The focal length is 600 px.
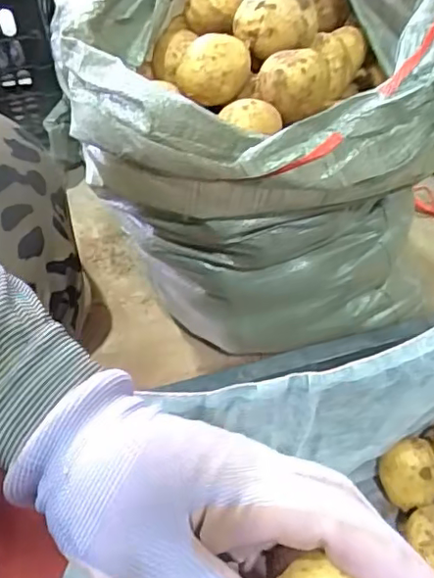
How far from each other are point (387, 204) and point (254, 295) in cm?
15.0

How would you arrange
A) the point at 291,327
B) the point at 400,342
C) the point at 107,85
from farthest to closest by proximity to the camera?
the point at 291,327 > the point at 400,342 > the point at 107,85

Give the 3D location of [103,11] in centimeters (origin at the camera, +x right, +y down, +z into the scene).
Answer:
(-9.0, -22.0, 46.2)

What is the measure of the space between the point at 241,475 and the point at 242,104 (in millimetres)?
319

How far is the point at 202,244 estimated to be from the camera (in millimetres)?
515

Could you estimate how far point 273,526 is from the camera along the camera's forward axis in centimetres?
21.1

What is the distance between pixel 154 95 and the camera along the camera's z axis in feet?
1.255

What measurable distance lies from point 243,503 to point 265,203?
260mm

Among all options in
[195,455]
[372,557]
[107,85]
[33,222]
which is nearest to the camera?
[372,557]

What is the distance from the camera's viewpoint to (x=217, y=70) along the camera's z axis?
48.3 cm

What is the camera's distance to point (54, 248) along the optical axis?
369mm

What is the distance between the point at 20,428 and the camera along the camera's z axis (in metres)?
0.237

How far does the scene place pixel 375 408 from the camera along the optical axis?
46.7 centimetres

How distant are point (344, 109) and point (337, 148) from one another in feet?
0.079

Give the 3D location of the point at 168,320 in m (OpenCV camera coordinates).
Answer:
(-0.065, 0.043, 0.805)

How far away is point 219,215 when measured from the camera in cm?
44.7

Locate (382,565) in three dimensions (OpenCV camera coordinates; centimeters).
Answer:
(5.3, 9.0, 19.9)

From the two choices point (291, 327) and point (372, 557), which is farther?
point (291, 327)

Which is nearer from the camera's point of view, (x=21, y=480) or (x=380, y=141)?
(x=21, y=480)

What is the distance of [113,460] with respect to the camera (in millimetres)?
221

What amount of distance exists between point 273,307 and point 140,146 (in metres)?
0.249

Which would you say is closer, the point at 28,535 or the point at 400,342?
the point at 28,535

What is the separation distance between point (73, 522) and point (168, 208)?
10.80 inches
